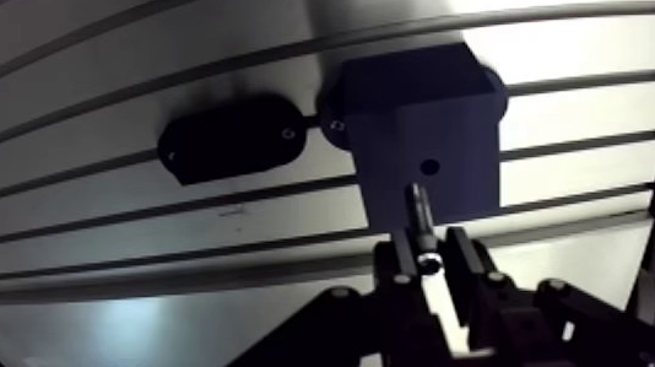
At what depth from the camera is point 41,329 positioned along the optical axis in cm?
45.3

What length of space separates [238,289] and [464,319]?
0.269 metres

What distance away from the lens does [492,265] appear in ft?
0.481

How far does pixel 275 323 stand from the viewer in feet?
1.360

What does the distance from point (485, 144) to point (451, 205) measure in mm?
40

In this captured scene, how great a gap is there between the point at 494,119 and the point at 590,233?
0.191m

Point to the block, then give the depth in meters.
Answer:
[434, 112], 0.217 meters

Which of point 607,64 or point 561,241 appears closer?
point 607,64

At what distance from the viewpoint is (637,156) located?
301 mm

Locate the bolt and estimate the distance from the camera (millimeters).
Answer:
(420, 216), 187 millimeters

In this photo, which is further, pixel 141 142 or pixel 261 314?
pixel 261 314

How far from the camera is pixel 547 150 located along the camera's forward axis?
1.011 ft

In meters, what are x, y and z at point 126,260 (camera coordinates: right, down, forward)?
(-0.182, 0.069, 0.396)

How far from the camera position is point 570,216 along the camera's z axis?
340 millimetres

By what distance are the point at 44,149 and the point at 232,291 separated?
0.196 m

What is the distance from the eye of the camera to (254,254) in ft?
1.238

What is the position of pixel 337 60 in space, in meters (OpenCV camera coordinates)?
(0.006, -0.074, 0.277)

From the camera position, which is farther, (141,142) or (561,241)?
(561,241)

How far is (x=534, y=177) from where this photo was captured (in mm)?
319
